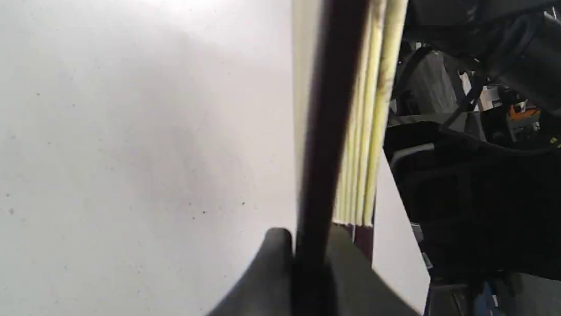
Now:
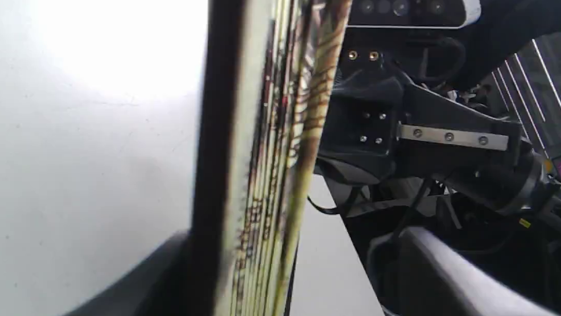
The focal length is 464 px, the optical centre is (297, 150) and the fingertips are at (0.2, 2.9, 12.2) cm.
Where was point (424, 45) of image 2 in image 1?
out of view
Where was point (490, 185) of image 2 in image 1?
[550, 81]
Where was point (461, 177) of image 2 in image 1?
[520, 72]
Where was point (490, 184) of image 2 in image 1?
[550, 80]
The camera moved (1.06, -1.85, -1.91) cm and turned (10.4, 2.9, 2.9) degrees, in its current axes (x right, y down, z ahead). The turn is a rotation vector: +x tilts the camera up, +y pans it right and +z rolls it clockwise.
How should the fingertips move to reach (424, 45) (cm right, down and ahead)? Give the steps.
Match in image 1: out of view, so can't triangulate
Depth: about 26.1 cm
Right of the camera = (x - centre x) * depth / focal length = (424 - 297) * 26.1 / 464 = 7.1 cm
Down from the camera = (y - centre y) * depth / focal length = (45 - 150) * 26.1 / 464 = -5.9 cm
From the fingertips = (right, down, depth) - fingertips = (7.1, -5.9, 26.1) - (0.2, 2.9, 12.2) = (6.9, -8.8, 13.9) cm
Between the fingers? no
